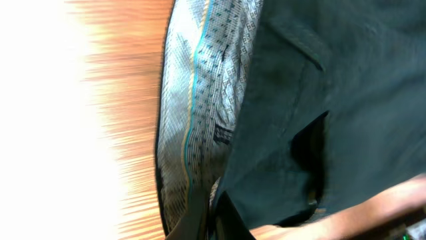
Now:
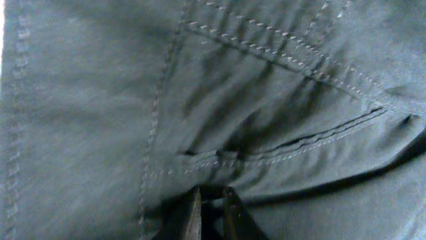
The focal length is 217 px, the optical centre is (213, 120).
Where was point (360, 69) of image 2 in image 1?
out of view
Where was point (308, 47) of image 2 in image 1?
out of view
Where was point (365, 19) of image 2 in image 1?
out of view
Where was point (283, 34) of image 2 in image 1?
out of view
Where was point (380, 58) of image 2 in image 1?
out of view
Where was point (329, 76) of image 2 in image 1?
out of view
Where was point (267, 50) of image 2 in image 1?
out of view
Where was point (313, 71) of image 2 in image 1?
out of view
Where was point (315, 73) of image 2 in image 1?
out of view
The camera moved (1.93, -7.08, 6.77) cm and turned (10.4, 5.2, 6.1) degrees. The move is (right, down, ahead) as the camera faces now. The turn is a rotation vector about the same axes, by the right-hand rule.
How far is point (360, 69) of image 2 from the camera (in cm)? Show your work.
In image 1: out of view, so can't triangulate
Depth: about 14.3 cm
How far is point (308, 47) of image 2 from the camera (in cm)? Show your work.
In image 1: out of view, so can't triangulate
Depth: about 12.4 cm
